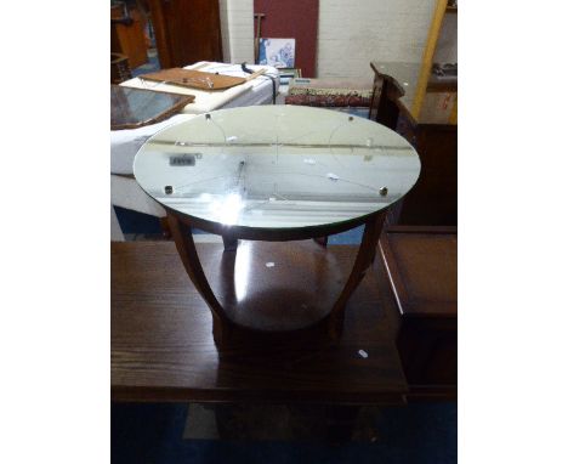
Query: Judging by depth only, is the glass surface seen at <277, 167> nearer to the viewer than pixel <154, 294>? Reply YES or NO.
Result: YES
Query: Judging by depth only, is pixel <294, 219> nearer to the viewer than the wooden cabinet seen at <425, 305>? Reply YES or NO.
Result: YES
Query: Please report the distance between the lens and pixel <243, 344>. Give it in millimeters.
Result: 1209 mm
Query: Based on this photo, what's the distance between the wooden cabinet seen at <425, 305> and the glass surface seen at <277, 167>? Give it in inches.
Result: 18.2 in
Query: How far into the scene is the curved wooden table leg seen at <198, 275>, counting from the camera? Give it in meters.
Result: 1.087 m
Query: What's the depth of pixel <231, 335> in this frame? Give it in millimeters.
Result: 1221 mm
